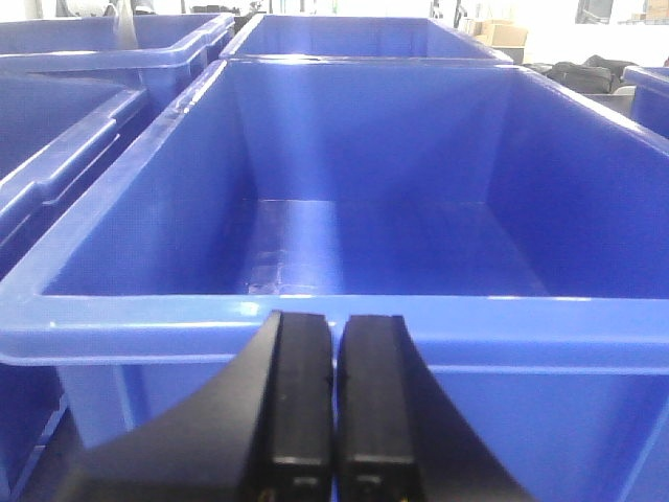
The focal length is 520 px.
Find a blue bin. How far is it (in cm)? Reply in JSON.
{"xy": [268, 36], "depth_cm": 98.8}
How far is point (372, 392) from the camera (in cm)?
8.5
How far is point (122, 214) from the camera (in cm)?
25.6
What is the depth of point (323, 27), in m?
0.991
